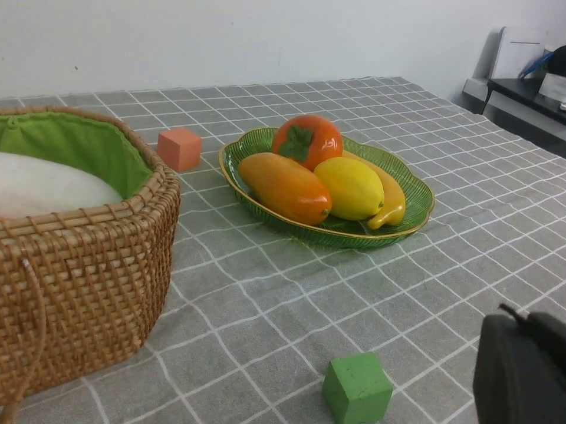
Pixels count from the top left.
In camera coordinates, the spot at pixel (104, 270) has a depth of 34 centimetres.
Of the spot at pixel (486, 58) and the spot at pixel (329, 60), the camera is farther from the spot at pixel (486, 58).
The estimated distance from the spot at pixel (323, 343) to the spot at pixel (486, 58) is 134 centimetres.
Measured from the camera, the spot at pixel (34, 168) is 39 centimetres away.
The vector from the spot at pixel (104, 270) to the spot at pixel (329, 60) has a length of 88 centimetres.
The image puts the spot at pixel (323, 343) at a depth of 45 centimetres.
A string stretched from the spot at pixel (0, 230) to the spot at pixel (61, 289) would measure 5 centimetres.
